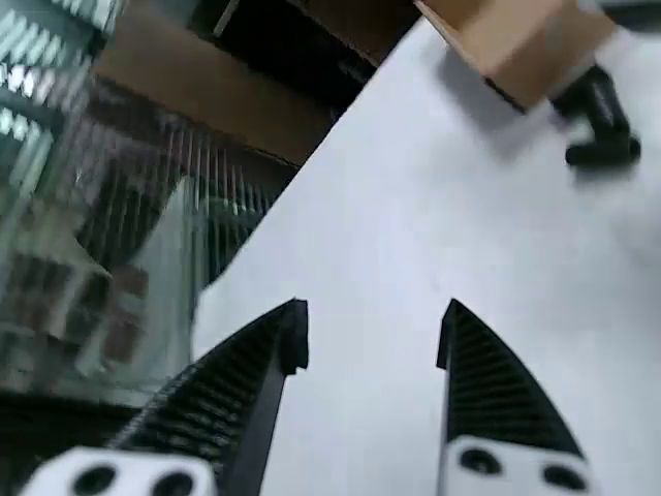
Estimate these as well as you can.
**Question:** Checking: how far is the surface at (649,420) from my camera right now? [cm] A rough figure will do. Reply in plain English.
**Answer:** About 20 centimetres from the camera.

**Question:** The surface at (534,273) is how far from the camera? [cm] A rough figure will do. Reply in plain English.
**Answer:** Its depth is about 27 centimetres.

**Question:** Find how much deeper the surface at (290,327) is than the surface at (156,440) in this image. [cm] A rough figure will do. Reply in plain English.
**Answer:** The surface at (290,327) is 4 centimetres farther back.

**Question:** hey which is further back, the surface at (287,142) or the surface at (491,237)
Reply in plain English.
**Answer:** It's the surface at (287,142).

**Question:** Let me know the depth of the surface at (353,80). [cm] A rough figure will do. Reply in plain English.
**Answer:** Close to 164 centimetres.

